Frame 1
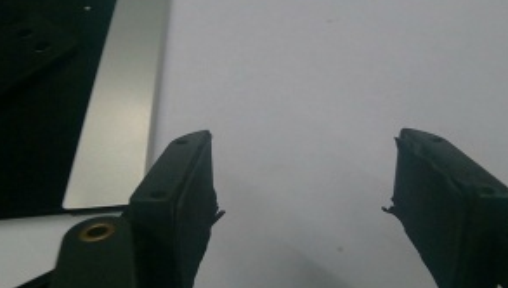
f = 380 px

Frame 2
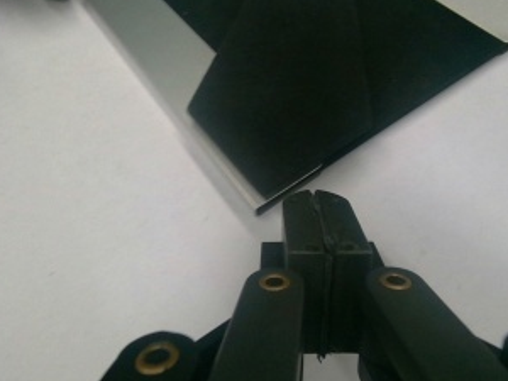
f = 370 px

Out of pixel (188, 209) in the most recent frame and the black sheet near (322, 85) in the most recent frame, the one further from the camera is the black sheet near (322, 85) in the most recent frame.
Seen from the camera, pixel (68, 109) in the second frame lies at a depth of 6.2 inches.
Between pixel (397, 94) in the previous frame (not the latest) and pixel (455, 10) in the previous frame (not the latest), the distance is 3.5 inches.
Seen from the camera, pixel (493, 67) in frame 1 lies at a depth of 7.7 inches.
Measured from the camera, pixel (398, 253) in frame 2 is 4.5 inches away.
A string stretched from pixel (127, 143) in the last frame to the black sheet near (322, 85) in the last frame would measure 3.2 inches.
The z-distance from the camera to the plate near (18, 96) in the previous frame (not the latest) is 7.2 inches.
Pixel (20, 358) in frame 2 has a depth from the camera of 4.3 inches.
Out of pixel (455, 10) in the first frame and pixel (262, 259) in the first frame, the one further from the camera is pixel (455, 10) in the first frame.
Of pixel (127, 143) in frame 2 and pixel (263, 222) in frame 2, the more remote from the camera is pixel (127, 143) in frame 2.
